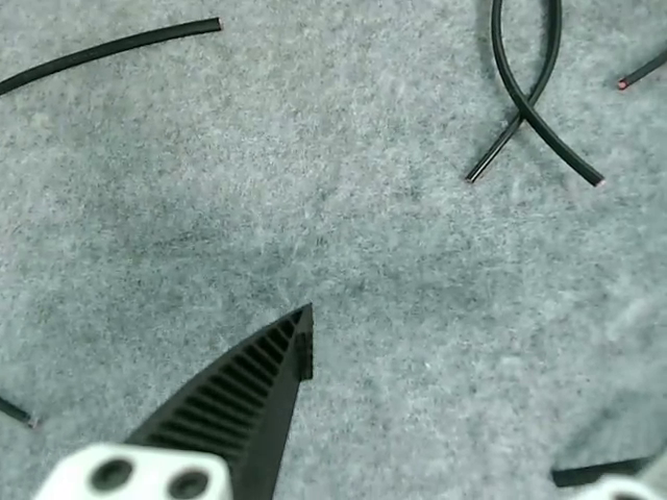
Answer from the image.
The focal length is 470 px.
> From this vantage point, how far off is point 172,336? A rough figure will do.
19 centimeters
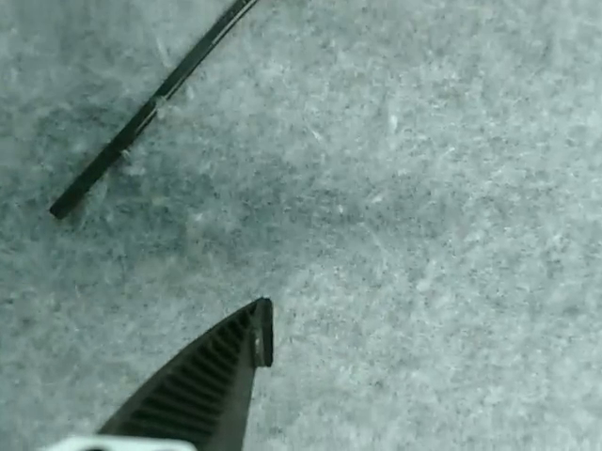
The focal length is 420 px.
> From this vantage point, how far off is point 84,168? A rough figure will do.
15 centimeters
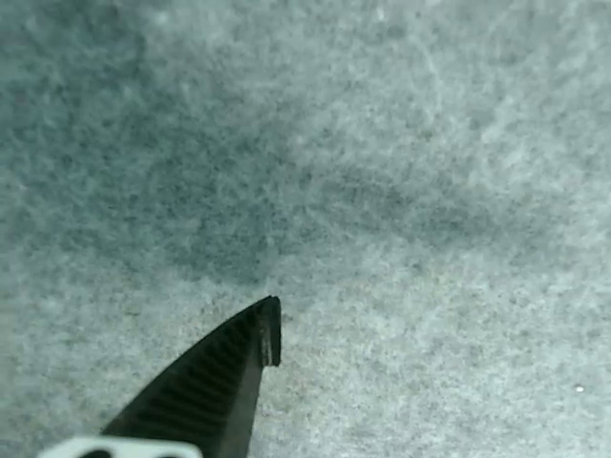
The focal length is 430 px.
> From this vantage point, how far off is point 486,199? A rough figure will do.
12 centimeters
